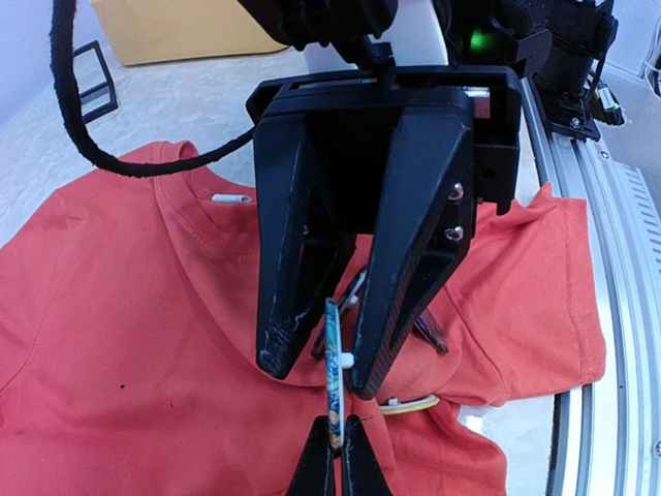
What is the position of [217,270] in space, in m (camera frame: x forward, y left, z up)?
(0.219, 0.071, -0.013)

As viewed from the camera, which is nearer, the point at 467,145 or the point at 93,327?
the point at 467,145

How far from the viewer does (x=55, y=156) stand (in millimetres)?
314

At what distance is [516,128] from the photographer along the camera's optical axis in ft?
0.340

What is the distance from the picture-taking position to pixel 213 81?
37.7cm

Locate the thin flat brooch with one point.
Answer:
[333, 357]

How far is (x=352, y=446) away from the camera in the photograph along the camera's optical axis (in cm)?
7.5

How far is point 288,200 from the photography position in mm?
99

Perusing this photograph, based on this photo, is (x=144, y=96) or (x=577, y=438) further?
(x=144, y=96)

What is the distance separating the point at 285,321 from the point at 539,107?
1.256ft

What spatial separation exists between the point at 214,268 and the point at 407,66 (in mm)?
165

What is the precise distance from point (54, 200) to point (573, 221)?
0.430m

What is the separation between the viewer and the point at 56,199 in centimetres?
25.4

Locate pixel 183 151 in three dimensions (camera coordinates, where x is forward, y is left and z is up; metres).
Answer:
(0.276, 0.121, 0.080)

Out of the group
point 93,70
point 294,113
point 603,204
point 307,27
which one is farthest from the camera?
point 93,70

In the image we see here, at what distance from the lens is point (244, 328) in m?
0.198

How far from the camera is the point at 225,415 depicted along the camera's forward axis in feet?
0.553

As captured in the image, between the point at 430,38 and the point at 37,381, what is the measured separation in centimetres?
28.0
